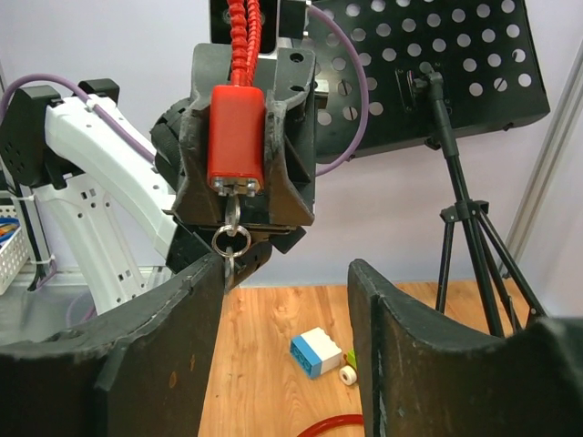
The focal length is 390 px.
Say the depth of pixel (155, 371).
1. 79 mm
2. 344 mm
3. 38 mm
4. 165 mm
1.
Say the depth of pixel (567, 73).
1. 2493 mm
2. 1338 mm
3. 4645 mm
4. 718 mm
4.
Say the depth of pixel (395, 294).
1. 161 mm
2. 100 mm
2.
